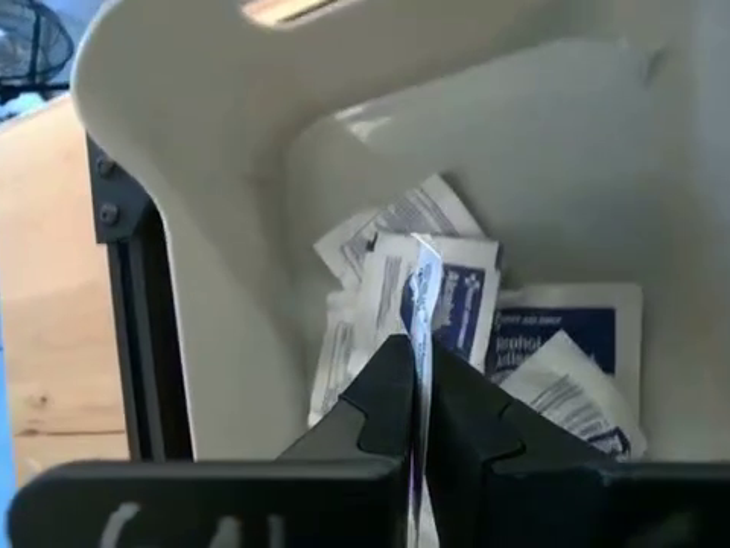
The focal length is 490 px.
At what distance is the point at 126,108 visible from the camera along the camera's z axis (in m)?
0.126

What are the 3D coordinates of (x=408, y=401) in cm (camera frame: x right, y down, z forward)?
(0.7, 1.9, 7.5)

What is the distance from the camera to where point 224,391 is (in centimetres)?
14.3

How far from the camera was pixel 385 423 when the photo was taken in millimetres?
67

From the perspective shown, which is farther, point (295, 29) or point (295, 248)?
point (295, 248)

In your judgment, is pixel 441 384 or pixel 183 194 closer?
pixel 441 384

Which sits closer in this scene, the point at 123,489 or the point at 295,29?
the point at 123,489

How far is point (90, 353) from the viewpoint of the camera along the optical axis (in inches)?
9.26

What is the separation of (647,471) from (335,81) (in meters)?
0.147

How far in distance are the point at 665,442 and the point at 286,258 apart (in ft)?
0.435

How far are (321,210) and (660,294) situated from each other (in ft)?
0.364

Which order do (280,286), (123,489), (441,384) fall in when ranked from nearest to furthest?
(123,489) < (441,384) < (280,286)

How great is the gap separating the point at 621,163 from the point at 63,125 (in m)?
0.254

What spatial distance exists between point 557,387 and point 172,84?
0.135 metres

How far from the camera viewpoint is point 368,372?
0.278ft

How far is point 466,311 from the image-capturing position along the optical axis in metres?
0.148

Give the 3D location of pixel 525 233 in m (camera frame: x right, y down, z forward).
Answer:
(0.049, -0.012, 0.149)

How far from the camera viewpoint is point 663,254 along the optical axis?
13.4 cm

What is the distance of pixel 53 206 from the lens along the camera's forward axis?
0.249 meters

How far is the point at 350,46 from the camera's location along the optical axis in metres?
0.139

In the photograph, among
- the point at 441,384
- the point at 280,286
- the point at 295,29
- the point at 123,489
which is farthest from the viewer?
the point at 280,286

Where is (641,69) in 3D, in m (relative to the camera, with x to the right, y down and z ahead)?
(0.078, -0.058, 0.137)

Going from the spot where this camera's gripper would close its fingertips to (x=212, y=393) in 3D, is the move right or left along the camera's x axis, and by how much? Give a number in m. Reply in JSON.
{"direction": "left", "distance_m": 0.055}

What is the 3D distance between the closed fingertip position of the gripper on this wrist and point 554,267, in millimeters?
62

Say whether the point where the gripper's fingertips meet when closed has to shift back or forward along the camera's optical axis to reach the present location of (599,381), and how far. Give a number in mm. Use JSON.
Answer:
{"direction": "forward", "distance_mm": 27}

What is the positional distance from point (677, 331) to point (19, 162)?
0.309 meters

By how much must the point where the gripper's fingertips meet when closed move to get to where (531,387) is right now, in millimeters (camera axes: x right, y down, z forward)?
(37, 13, 34)
